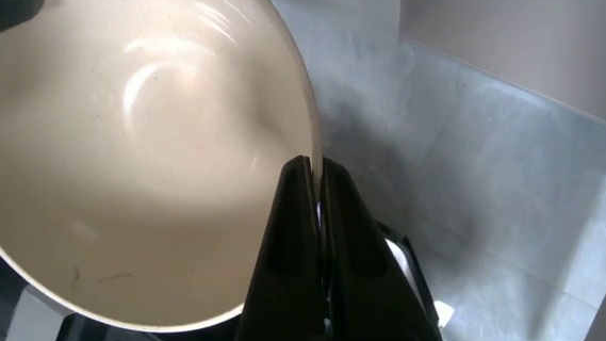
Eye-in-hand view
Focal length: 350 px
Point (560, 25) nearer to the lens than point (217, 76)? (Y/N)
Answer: N.
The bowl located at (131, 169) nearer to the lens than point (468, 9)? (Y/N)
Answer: Y.
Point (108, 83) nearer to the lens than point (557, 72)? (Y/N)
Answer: Y.
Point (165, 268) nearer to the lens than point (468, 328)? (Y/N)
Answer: Y.
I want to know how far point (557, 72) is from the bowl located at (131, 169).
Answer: The direct distance between point (557, 72) and the bowl located at (131, 169) works out to 21 inches.
